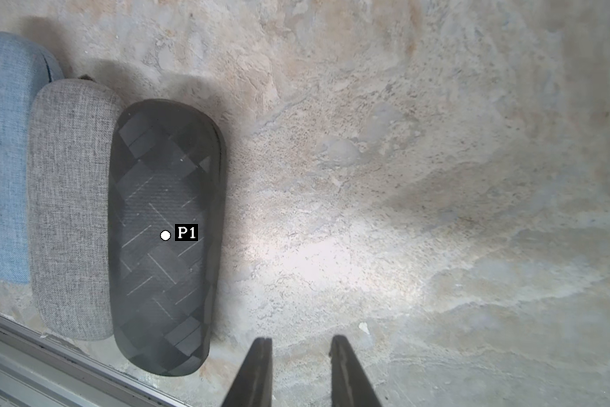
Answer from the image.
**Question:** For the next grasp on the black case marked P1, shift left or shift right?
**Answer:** left

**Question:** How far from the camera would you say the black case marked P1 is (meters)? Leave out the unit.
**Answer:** 0.157

